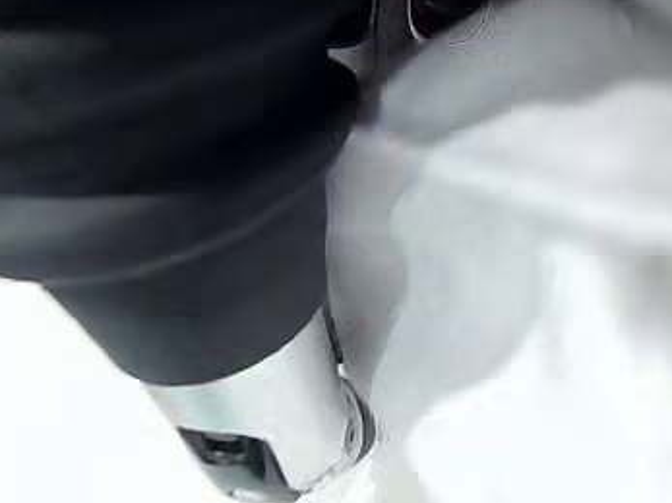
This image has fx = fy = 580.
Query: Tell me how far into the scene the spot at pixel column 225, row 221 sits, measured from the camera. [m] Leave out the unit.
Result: 0.066
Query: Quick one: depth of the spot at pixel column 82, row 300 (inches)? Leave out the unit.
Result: 2.9
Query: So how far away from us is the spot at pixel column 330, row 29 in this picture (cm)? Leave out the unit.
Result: 6.0
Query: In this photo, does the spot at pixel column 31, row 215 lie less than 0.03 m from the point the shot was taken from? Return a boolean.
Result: False
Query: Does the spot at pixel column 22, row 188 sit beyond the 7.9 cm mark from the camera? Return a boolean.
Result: False
